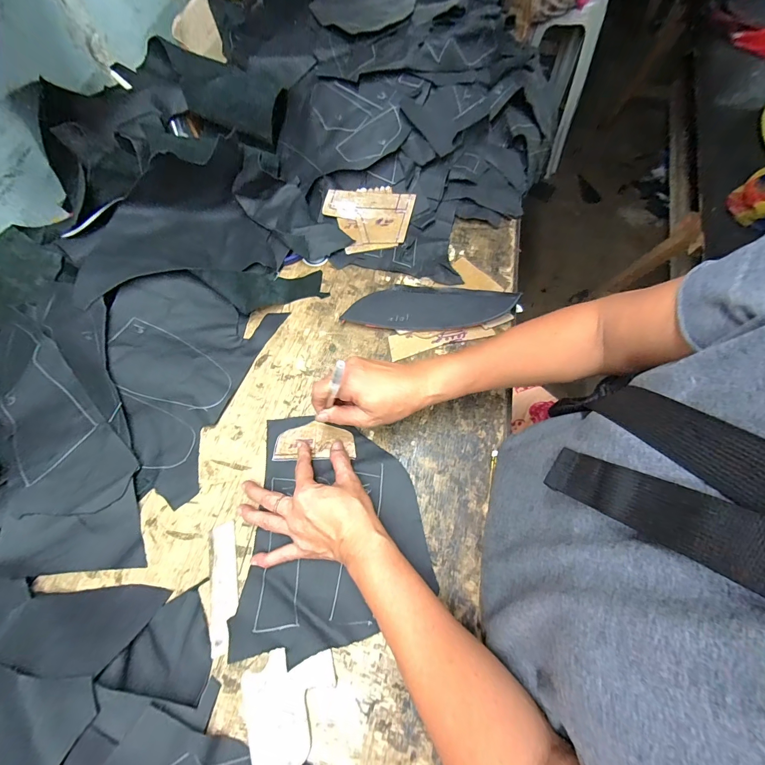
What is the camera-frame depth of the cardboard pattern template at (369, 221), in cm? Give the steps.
Edges: (322, 213), (412, 213)
True size parallel to the image plane ≈ 13.2 cm
Apparent size = 412 - 322 = 90 px
Focal length ≈ 350 px
Depth = focal length · true size / apparent size = 350 · 13.2 / 90 = 51.3 cm
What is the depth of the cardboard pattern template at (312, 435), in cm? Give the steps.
Edges: (275, 442), (354, 439)
True size parallel to the image plane ≈ 9.0 cm
Apparent size = √((354 - 275)² + (442 - 439)²) = 79 px
Depth = focal length · true size / apparent size = 350 · 9.0 / 79 = 39.9 cm
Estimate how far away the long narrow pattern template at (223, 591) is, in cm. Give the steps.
Edges: (226, 522), (221, 657)
True size parallel to the image plane ≈ 13.5 cm
Apparent size = √((226 - 221)² + (657 - 522)²) = 135 px
Depth = focal length · true size / apparent size = 350 · 13.5 / 135 = 35.0 cm
